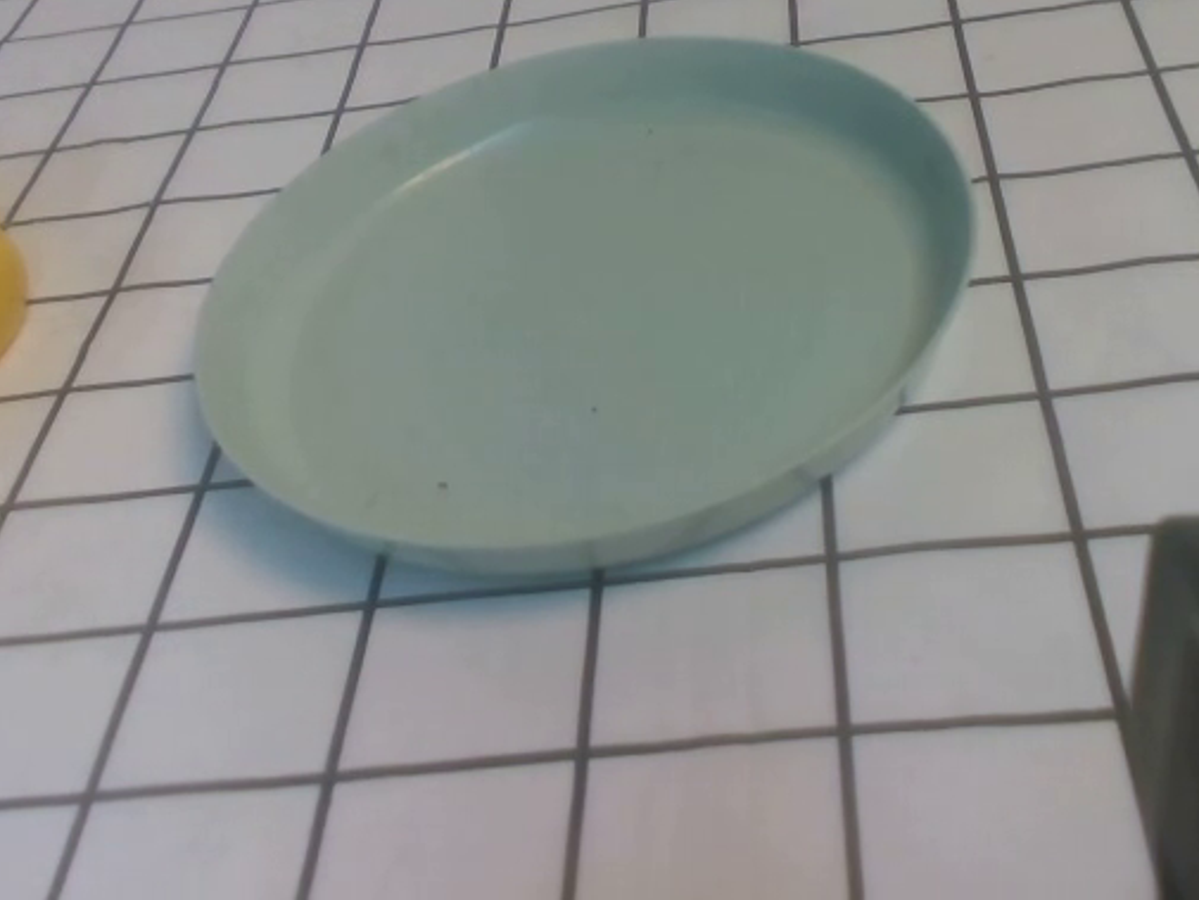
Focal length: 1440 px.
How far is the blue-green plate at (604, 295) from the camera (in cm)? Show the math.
Actual span ≈ 19.5 cm
Edge pixels: (205, 404), (970, 213)
Span in pixels = √((970 − 205)² + (404 − 213)²) = 788 px
Depth = focal length × actual span / span in pixels = 1440 × 19.5 / 788 = 35.6 cm
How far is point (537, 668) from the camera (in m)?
0.30
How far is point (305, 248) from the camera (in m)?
0.41
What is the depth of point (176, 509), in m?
0.36
